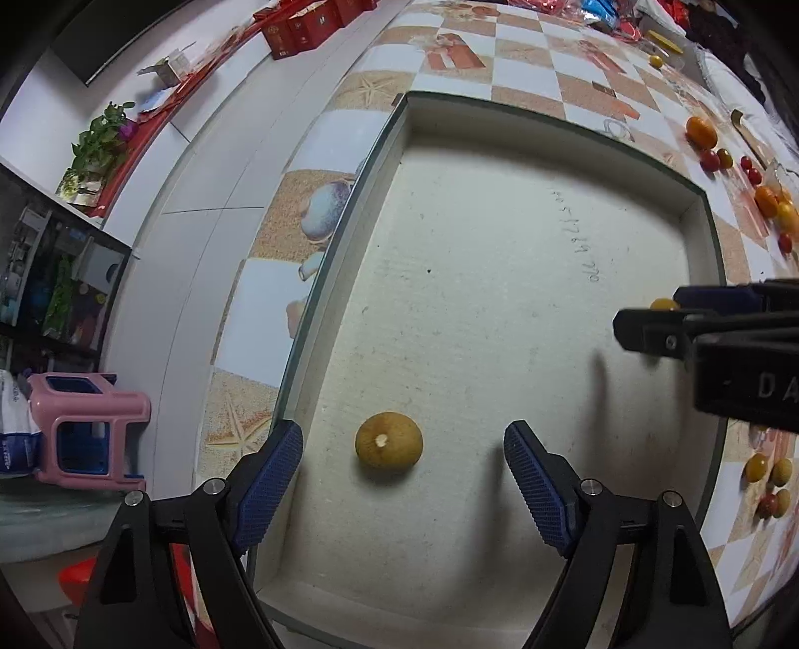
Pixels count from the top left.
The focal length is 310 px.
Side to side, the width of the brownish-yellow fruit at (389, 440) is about 2.7 cm.
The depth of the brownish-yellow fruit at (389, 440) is 11.5 cm.
